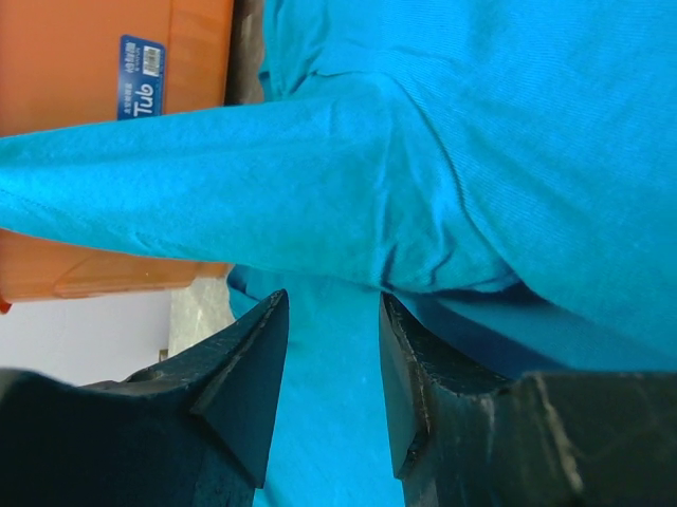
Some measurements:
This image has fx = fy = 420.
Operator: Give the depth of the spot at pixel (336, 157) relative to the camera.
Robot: The spot at pixel (336, 157) sits about 0.103 m away.
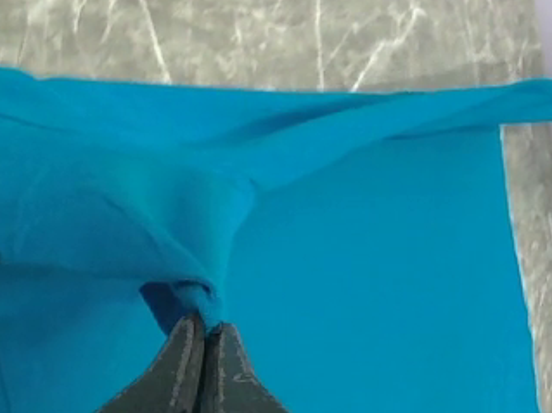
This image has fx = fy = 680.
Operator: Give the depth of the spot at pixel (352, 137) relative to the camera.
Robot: The spot at pixel (352, 137) sits about 0.433 m away.
